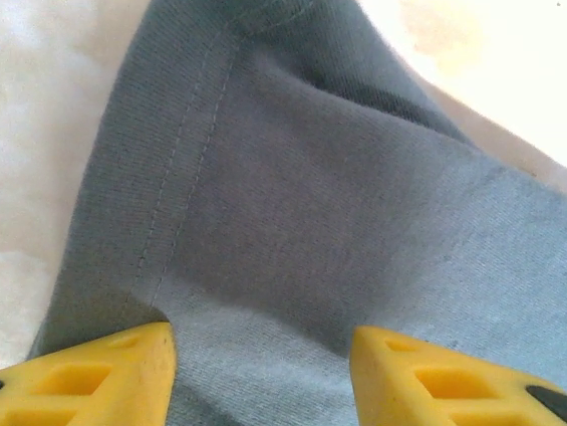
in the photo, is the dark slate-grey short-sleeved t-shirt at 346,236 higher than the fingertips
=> yes
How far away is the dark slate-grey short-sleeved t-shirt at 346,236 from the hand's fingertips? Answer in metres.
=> 0.03
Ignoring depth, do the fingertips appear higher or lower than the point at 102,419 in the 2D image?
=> higher
